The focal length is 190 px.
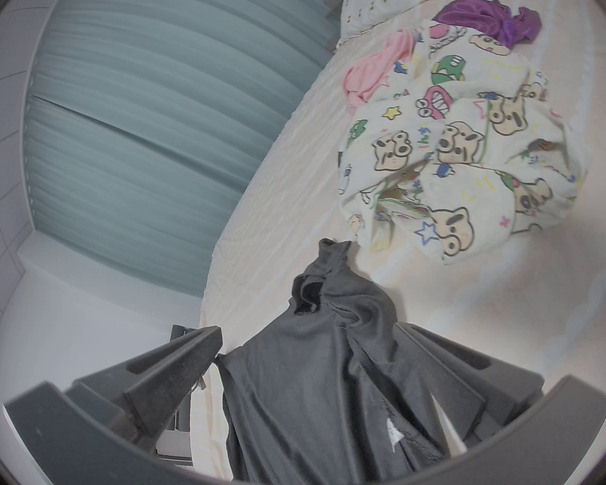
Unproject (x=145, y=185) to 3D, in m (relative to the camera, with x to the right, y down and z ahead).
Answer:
(-1.335, -0.469, 1.257)

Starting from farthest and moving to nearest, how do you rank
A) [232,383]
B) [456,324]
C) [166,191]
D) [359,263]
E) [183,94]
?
1. [166,191]
2. [183,94]
3. [232,383]
4. [359,263]
5. [456,324]

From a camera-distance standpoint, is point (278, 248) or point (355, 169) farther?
point (278, 248)

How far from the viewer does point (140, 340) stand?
1.731 metres

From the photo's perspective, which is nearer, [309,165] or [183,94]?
[309,165]

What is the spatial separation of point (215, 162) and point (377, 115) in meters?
1.413

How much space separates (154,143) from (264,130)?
849mm

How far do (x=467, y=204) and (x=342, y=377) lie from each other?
0.668ft

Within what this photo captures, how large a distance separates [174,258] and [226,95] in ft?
5.520

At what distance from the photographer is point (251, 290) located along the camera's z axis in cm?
48.9

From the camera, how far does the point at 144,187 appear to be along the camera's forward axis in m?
1.264

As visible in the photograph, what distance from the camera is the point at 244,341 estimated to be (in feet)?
1.373

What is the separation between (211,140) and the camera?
1.177 meters

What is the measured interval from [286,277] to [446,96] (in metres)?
0.364

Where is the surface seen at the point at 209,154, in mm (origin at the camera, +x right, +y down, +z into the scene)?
(-704, -654, 1242)

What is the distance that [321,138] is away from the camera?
17.94 inches

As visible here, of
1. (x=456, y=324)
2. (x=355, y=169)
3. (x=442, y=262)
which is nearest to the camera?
(x=456, y=324)

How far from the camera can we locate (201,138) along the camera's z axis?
3.763 feet

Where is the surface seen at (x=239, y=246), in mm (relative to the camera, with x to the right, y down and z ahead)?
(-266, 18, 761)

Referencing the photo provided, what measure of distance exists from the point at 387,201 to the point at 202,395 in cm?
87.2

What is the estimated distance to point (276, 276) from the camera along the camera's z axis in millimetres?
399

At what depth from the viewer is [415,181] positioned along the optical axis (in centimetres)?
16.3
